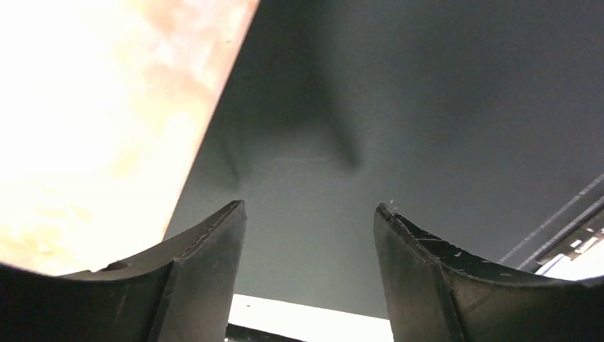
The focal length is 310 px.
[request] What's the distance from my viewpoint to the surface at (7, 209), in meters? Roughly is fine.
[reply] 0.15 m, roughly.
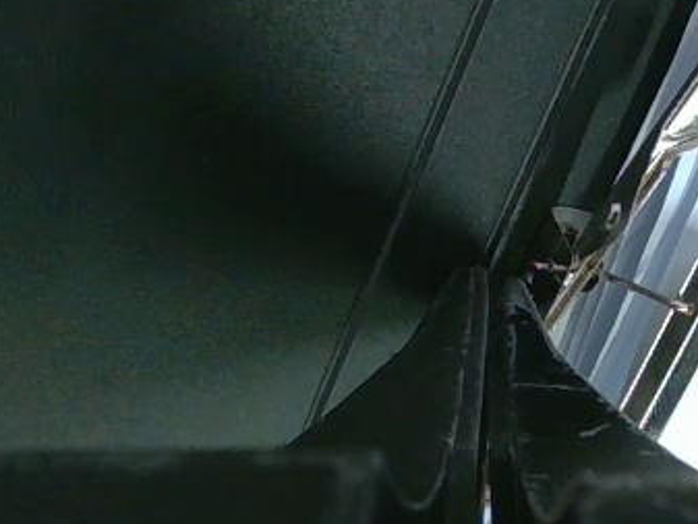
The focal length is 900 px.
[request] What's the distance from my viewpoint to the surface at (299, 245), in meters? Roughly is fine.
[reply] 0.13 m, roughly.
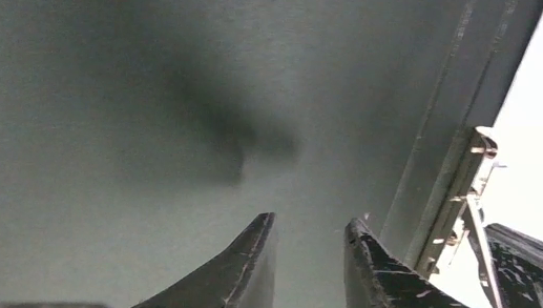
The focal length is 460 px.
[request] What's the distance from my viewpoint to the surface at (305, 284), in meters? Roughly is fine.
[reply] 0.20 m, roughly.
